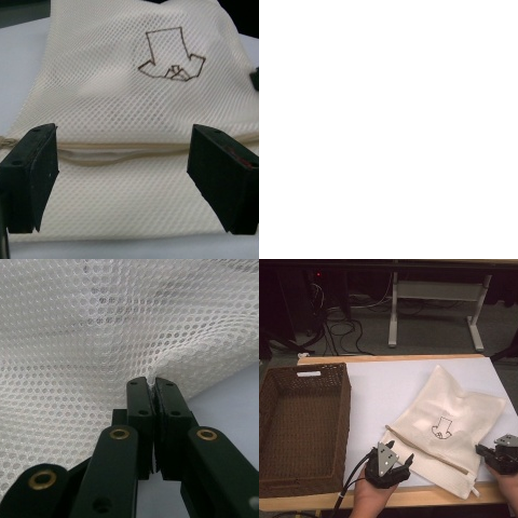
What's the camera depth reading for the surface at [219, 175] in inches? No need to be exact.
3 inches.
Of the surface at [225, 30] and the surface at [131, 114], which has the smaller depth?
The surface at [131, 114].
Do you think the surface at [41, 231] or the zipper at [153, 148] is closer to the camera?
The surface at [41, 231].
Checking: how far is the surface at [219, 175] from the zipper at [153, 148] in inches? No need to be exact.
4 inches.
